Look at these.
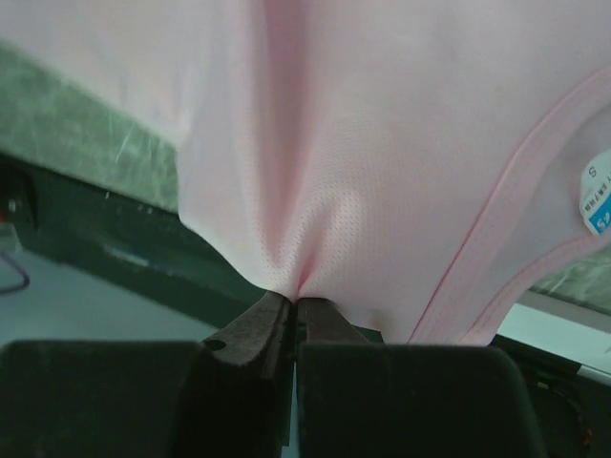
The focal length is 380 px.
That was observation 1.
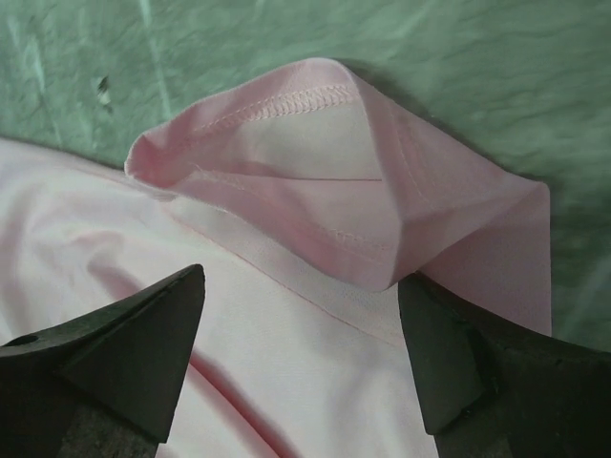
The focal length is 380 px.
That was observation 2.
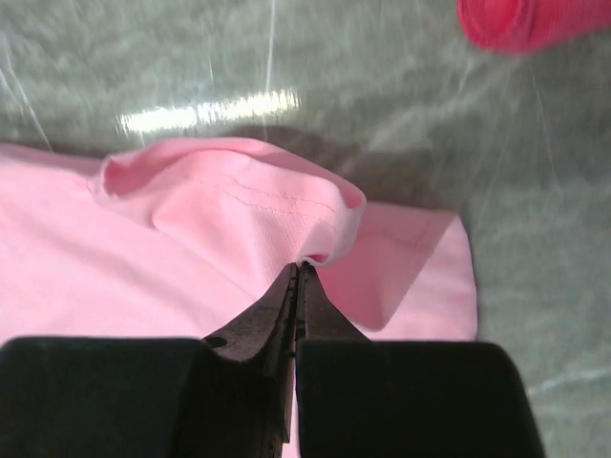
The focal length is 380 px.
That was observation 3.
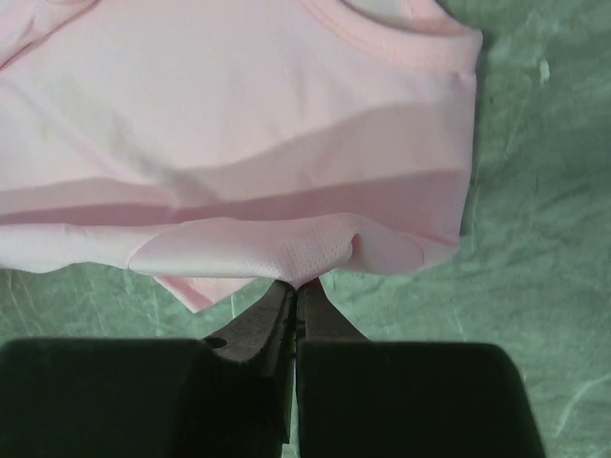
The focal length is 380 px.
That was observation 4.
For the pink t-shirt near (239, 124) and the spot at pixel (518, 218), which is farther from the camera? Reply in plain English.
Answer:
The pink t-shirt near (239, 124) is further.
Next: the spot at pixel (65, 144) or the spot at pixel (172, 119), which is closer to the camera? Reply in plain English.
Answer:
The spot at pixel (172, 119) sits closer.
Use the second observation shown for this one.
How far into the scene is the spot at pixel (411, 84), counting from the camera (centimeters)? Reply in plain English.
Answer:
The depth is 13.1 centimeters.
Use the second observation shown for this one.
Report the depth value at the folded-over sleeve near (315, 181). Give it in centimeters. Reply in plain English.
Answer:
15.5 centimeters from the camera.
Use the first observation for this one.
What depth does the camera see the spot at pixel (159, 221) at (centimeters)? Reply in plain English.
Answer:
It's roughly 35.0 centimeters from the lens.
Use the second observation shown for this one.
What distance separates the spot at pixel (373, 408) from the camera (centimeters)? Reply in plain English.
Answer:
The depth is 17.2 centimeters.
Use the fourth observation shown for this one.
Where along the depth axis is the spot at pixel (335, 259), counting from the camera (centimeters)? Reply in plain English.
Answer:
Roughly 13.7 centimeters.
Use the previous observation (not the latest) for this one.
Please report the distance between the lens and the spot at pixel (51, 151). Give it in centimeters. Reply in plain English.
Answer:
About 23.1 centimeters from the camera.
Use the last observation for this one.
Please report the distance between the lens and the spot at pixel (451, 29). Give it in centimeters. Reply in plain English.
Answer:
Roughly 15.6 centimeters.
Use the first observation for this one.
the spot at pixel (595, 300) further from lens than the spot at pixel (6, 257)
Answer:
No.
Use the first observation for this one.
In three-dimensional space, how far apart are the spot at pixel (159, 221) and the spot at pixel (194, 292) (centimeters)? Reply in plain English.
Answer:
About 7.9 centimeters.
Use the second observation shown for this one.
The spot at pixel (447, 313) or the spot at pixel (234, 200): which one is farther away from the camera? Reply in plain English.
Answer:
It would be the spot at pixel (234, 200).
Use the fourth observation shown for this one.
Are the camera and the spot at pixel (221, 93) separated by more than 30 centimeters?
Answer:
No.
